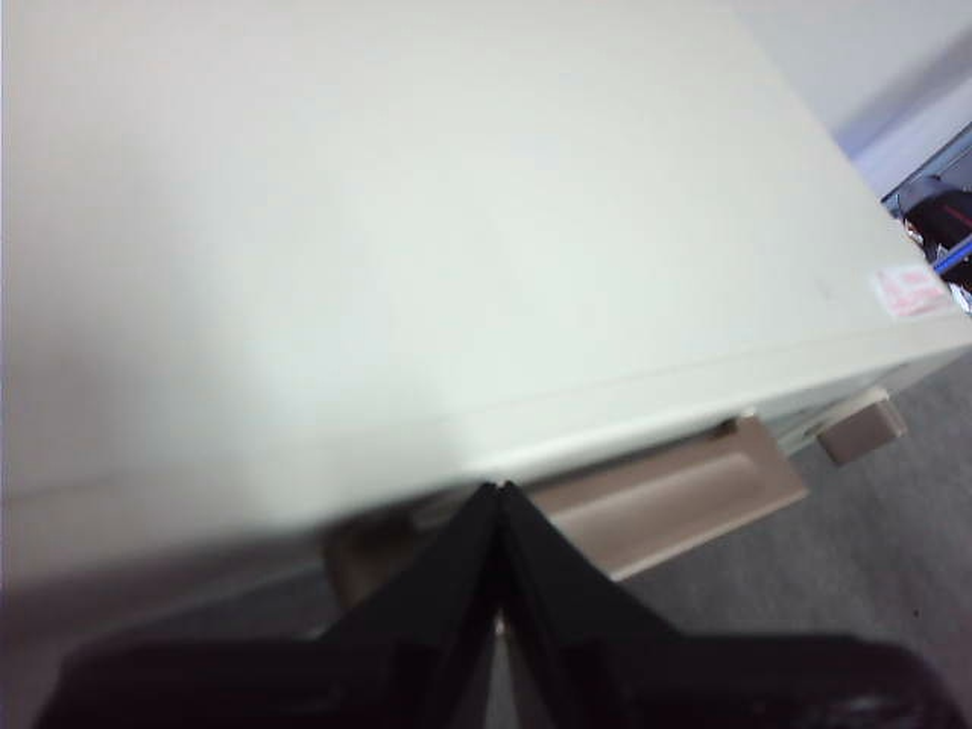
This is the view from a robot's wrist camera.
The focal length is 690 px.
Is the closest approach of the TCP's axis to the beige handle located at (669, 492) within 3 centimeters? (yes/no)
no
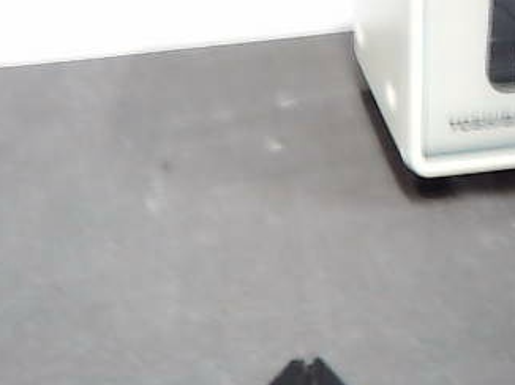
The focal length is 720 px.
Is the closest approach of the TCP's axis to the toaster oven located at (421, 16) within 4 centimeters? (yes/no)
no
